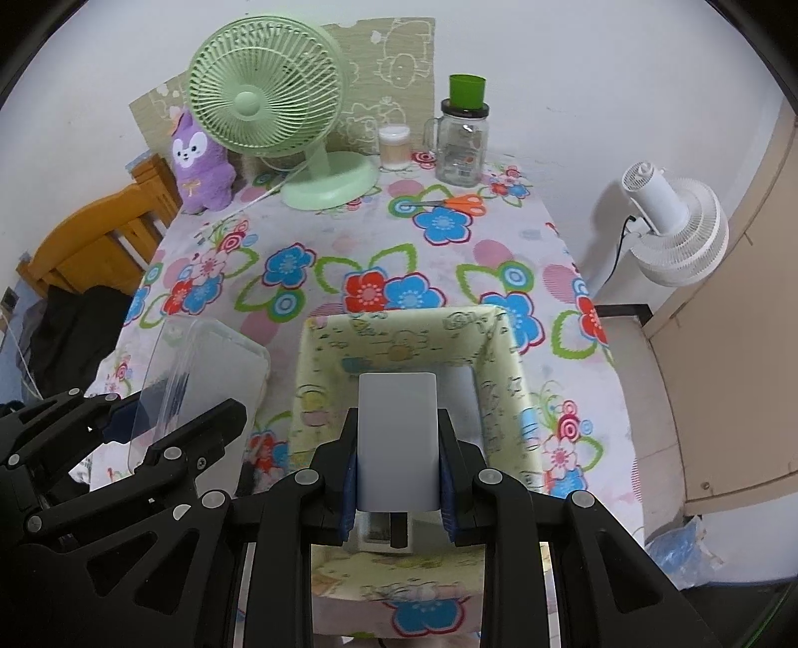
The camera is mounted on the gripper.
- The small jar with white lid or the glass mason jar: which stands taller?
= glass mason jar
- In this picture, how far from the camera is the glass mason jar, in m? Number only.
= 0.380
